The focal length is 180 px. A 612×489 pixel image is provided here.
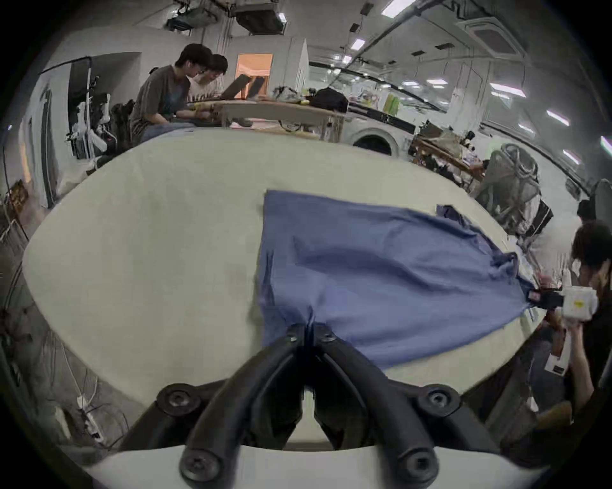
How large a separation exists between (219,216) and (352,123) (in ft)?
4.196

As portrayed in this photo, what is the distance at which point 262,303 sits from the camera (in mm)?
173

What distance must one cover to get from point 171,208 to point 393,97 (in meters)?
1.510

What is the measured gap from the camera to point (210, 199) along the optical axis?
282 millimetres

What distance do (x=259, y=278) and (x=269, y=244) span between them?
0.175ft

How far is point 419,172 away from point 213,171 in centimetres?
104.0

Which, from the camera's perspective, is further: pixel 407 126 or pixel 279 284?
pixel 407 126

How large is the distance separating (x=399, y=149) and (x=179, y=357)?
64.82 inches

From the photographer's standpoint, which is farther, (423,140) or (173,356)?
(423,140)

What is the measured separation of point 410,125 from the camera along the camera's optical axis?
1.068 meters

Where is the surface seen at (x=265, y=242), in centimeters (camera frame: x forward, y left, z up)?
(23.5, 5.3, 0.3)

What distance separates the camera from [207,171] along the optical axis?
0.359 meters

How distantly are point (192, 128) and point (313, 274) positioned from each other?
45.28 inches

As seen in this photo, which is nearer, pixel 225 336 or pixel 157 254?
pixel 225 336

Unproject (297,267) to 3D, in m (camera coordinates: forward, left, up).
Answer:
(0.211, 0.010, -0.027)

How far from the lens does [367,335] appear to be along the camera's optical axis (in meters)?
0.155

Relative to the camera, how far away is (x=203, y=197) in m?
0.283

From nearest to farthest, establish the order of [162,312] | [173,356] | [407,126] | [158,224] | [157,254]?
[173,356] < [162,312] < [157,254] < [158,224] < [407,126]

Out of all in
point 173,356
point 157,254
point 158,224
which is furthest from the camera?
point 158,224

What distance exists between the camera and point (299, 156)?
1.782 feet

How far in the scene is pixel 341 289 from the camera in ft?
0.623

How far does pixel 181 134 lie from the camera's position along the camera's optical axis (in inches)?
25.61

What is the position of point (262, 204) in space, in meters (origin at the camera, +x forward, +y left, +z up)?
(0.298, 0.074, 0.069)
